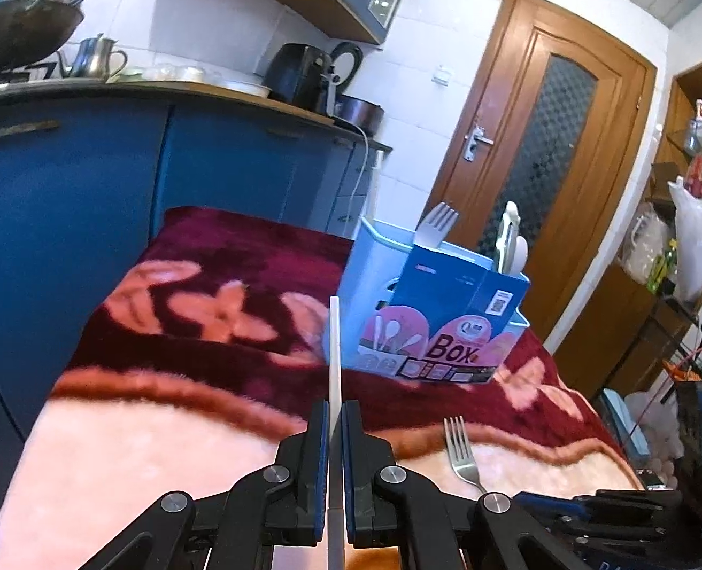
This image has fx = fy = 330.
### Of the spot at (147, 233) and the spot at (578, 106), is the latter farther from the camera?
yes

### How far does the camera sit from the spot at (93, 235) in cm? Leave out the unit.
41.2

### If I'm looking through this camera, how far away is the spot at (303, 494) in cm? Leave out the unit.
7.0

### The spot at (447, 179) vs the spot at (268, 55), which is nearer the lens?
spot at (268, 55)

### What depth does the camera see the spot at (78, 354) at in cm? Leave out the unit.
17.3

